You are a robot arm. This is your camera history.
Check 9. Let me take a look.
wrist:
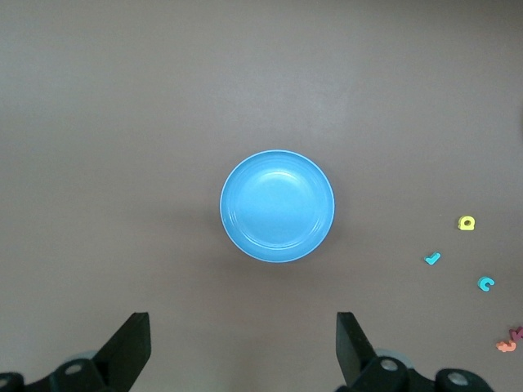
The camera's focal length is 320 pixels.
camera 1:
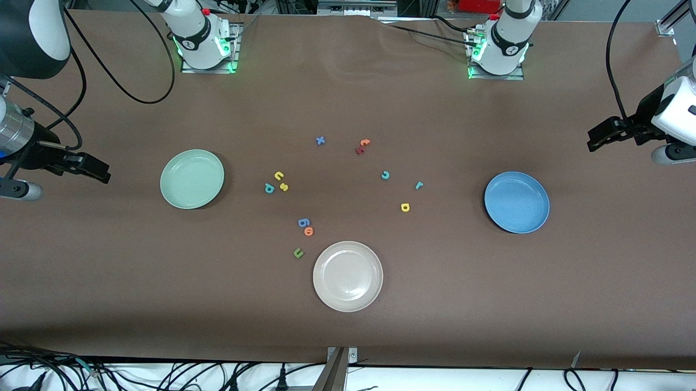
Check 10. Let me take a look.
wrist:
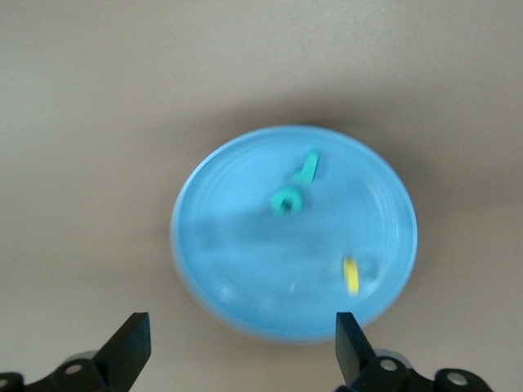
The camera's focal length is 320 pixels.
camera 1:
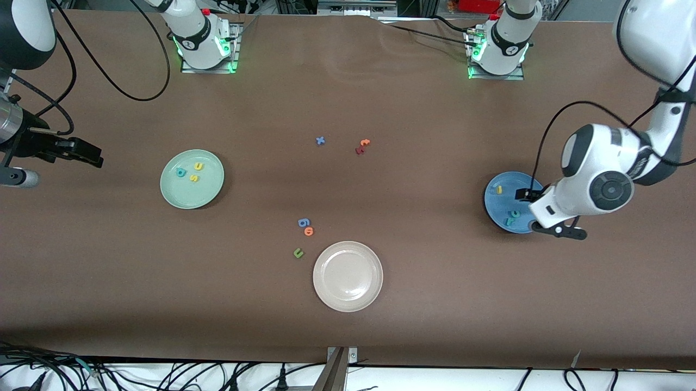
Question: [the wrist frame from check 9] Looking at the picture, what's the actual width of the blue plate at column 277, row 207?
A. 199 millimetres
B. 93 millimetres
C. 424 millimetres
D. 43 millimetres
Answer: A

